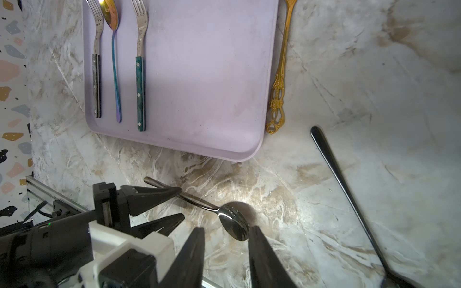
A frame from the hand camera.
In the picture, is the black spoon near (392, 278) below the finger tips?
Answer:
Yes.
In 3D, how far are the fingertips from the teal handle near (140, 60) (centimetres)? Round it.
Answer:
Estimated at 28 centimetres.
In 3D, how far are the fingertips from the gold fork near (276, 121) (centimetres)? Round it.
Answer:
Estimated at 14 centimetres.
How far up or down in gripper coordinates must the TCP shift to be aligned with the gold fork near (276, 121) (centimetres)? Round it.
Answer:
Shift 2 centimetres up.
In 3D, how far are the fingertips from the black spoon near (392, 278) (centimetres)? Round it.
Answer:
Estimated at 19 centimetres.
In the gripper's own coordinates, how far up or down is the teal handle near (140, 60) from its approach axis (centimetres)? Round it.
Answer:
You'd move 8 centimetres up.
